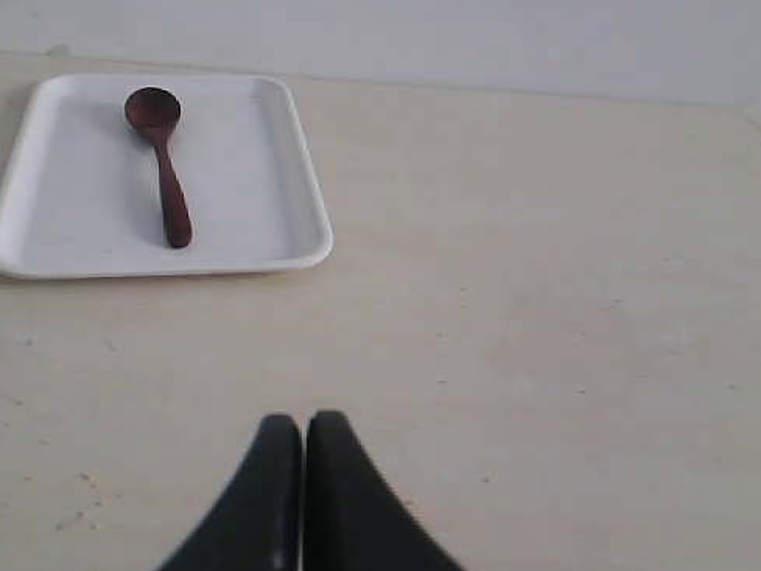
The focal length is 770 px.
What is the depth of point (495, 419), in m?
0.36
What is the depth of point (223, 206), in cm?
49.1
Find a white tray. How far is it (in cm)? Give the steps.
Pixel: (78, 213)
Endpoints: (5, 176), (315, 176)
Size in pixels = 315 − 5 = 310 px
True size ≈ 19.6 cm
Depth = focal length × true size / size in pixels = 770 × 19.6 / 310 = 48.7 cm
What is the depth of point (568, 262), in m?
0.47
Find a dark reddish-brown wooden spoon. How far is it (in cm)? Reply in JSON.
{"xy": [150, 109], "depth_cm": 57.1}
